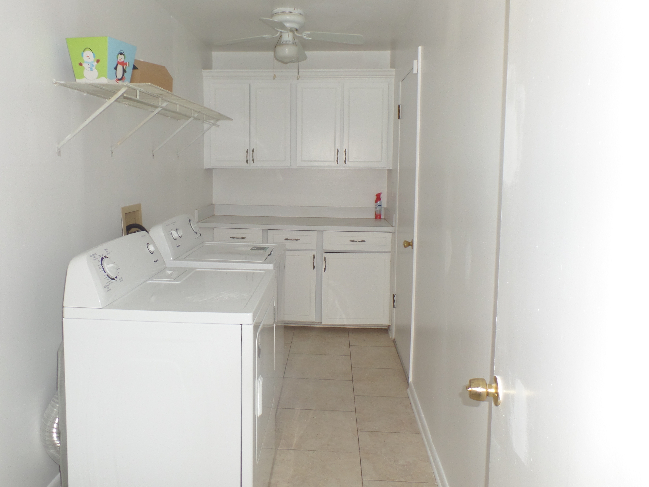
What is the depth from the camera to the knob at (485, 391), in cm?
116.8
